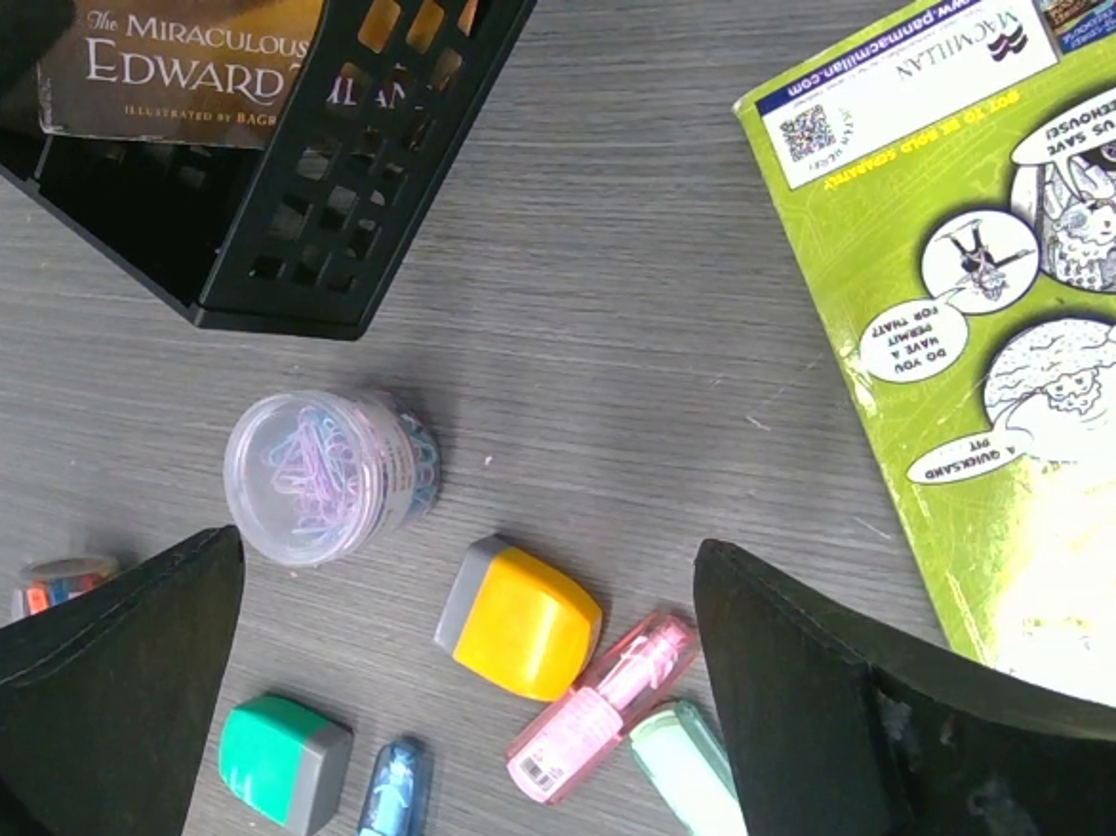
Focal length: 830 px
[request] After turning this image 90 degrees to the left, is the green eraser @ (286, 747) in the top or bottom half?
[reply] bottom
[request] Reading this photo right to left, which comes first, the green eraser @ (286, 747) or the yellow eraser @ (522, 619)?
[reply] the yellow eraser
[request] Viewing this photo on a small screen that starts at the top and scrolls down, which of the yellow eraser @ (522, 619) or the green eraser @ (286, 747) comes into view last?
[reply] the green eraser
[request] Cropping away the upper part of the picture bit by bit, which of the green eraser @ (286, 747) or the yellow eraser @ (522, 619) is the last to remain?
[reply] the green eraser
